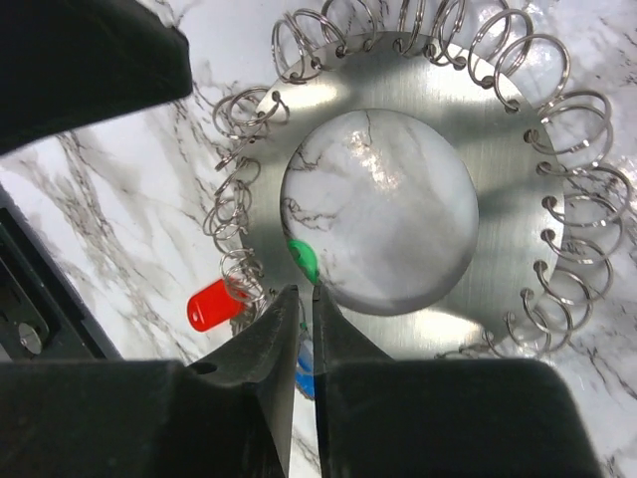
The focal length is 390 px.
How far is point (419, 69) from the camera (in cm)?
14.2
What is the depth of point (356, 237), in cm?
17.4
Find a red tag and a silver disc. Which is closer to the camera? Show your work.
Red tag: at (211, 306), depth ≈ 22.4 cm
Silver disc: at (376, 79), depth ≈ 15.0 cm
Depths: 15.0 < 22.4
Closer: silver disc
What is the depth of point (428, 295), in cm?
16.7
